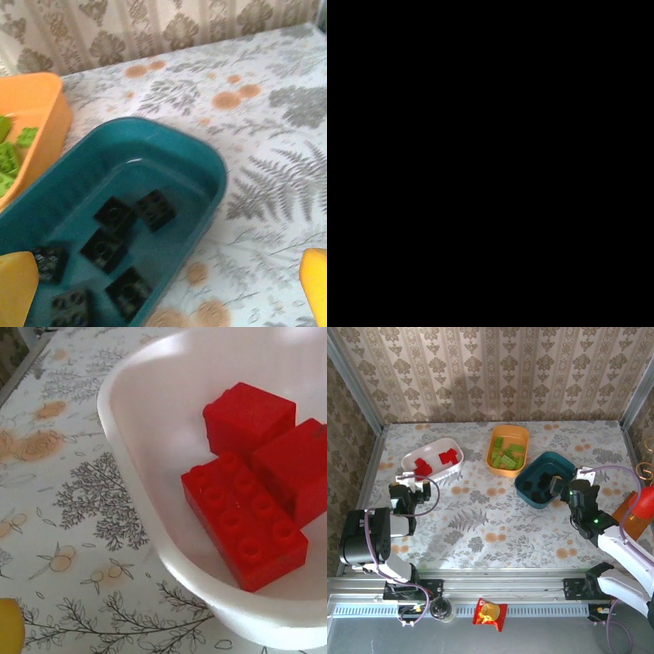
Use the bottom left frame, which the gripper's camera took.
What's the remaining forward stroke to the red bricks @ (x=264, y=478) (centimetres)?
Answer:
8.9
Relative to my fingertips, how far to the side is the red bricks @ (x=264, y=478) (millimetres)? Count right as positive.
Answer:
28
